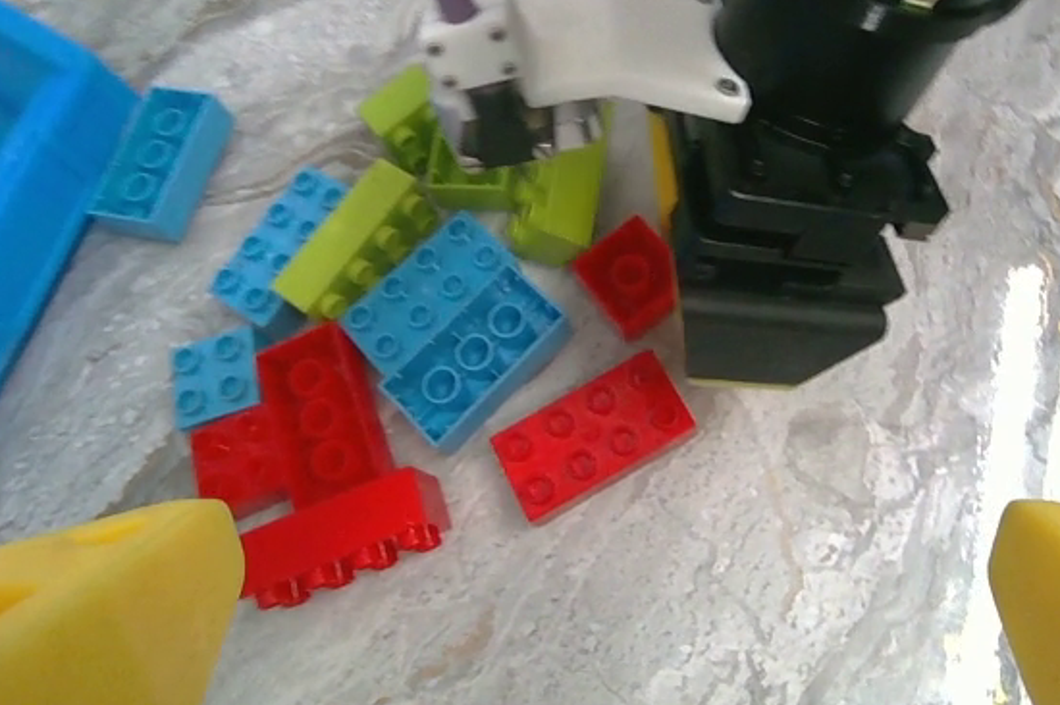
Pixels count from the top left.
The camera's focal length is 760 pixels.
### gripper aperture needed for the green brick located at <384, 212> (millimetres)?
Roughly 28 millimetres.

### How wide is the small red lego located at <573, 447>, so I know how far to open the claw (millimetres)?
32 millimetres or so.

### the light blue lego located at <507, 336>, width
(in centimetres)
That'd be about 3.3 centimetres.

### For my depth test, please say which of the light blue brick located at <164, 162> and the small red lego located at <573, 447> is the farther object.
The light blue brick is the more distant one.

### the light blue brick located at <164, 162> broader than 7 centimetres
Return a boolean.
false

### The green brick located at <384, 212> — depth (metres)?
Looks like 0.283 metres.

